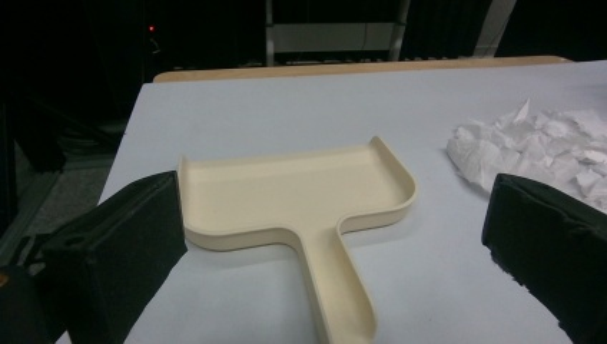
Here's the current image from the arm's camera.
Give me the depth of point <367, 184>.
26 cm
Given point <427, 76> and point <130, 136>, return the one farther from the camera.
Point <427, 76>
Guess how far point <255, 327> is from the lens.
17 cm
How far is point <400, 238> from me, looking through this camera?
21 cm
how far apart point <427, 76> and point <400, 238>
34 cm
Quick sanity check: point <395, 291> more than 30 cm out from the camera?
No
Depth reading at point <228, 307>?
17 cm
